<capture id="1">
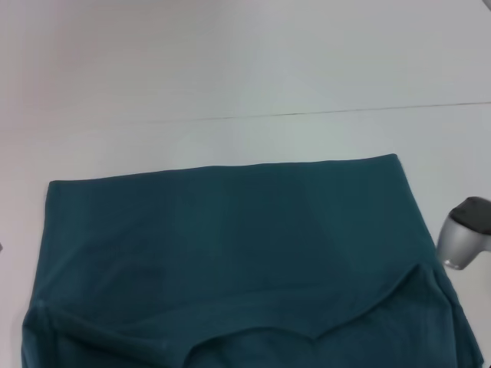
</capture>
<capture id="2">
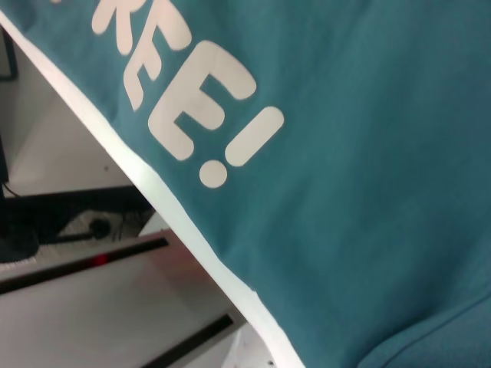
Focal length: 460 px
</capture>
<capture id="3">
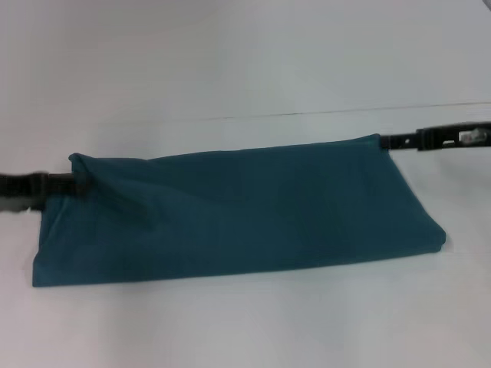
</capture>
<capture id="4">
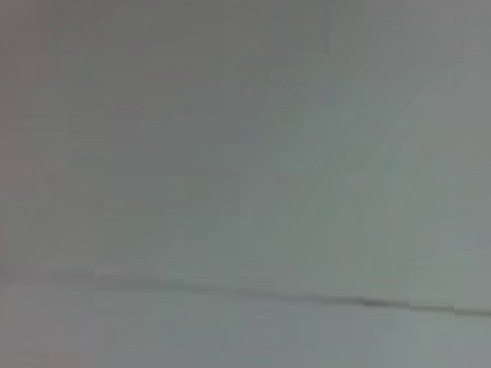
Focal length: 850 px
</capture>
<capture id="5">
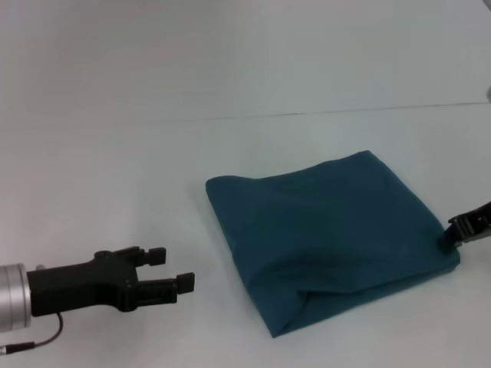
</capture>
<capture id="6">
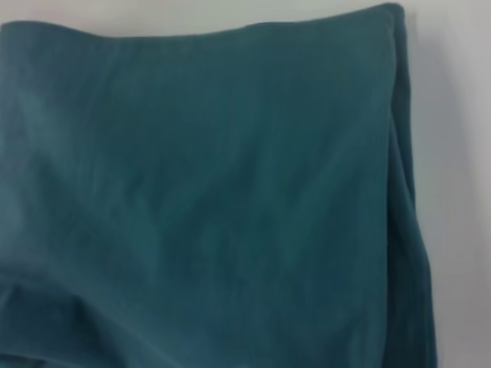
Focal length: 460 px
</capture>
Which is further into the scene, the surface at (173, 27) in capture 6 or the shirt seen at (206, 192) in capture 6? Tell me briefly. Probably the surface at (173, 27) in capture 6.
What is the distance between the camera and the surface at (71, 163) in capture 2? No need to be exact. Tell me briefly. 85 cm or so.
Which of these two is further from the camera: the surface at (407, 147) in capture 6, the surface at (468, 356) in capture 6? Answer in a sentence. It's the surface at (407, 147) in capture 6.
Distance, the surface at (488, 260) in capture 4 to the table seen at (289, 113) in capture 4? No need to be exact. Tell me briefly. Best guess: 18 cm.
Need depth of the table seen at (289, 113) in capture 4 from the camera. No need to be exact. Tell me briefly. Roughly 53 cm.
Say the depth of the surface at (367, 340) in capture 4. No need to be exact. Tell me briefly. 38 cm, roughly.
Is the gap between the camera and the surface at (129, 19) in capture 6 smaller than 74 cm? Yes
